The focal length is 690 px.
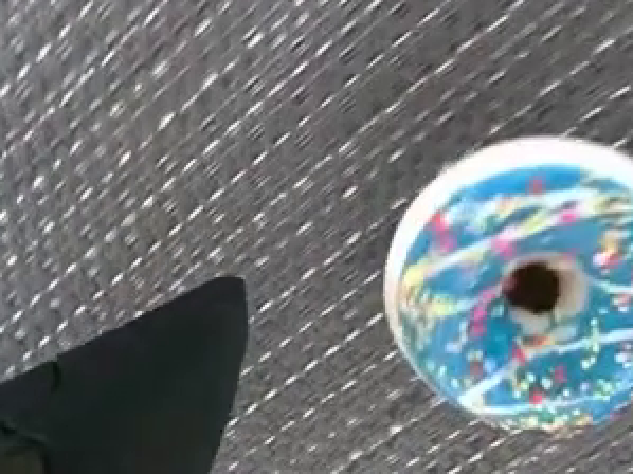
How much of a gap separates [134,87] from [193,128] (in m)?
0.012

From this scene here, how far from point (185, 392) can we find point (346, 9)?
61 mm

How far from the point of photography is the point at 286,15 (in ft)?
0.357

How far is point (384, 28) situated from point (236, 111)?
0.094ft

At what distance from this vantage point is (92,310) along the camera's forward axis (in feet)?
0.450

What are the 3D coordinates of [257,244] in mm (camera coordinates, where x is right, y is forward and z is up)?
(-10, 126, -1)

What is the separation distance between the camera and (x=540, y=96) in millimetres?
106

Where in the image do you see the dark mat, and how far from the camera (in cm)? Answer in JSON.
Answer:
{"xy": [153, 56], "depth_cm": 11.5}

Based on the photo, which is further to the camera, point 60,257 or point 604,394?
point 60,257

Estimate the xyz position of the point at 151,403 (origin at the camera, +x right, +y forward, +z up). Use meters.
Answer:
(-0.018, 0.080, -0.018)

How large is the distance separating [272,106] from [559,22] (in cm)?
4.9

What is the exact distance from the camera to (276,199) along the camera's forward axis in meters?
0.122

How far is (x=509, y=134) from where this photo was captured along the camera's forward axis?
10.9cm

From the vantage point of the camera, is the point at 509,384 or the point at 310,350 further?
the point at 310,350

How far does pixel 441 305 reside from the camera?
0.338 ft

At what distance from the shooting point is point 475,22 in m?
0.104

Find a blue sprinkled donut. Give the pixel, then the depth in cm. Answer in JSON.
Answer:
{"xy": [540, 288], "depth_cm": 10.1}

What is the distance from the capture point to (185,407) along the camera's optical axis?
0.089 m
